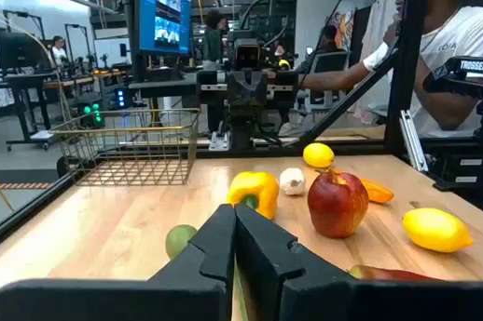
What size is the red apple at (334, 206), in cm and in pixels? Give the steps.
True size ≈ 8.9 cm
Opposite edges: (321, 234), (351, 174)
Size in pixels = √((351 − 321)² + (234 − 174)²) = 67 px
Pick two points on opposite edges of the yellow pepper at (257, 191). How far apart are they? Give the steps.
True size ≈ 6.7 cm
Opposite edges: (232, 182), (276, 198)
Size in pixels = √((276 − 232)² + (198 − 182)²) = 47 px
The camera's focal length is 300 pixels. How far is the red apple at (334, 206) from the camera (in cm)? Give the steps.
Depth = focal length × true size ÷ size in pixels = 300 × 8.9 ÷ 67 = 39.9 cm
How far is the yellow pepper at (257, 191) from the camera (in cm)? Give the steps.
Depth = focal length × true size ÷ size in pixels = 300 × 6.7 ÷ 47 = 42.8 cm
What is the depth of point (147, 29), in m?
1.273
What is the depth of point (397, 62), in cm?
65.3
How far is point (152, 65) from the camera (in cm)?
141.5
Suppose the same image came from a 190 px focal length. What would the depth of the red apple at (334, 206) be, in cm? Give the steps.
Depth = focal length × true size ÷ size in pixels = 190 × 8.9 ÷ 67 = 25.2 cm
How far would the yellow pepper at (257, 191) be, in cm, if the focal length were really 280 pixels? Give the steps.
Depth = focal length × true size ÷ size in pixels = 280 × 6.7 ÷ 47 = 39.9 cm
